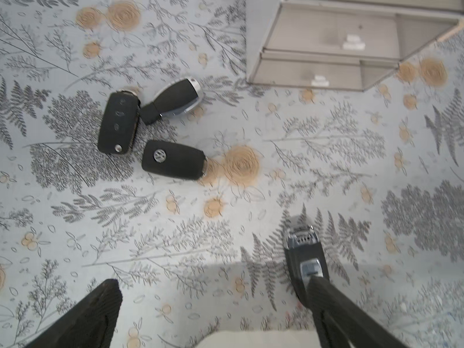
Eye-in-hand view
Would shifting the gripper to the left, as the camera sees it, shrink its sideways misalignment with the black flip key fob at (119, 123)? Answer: yes
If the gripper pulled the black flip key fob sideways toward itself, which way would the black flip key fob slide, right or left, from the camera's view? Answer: right
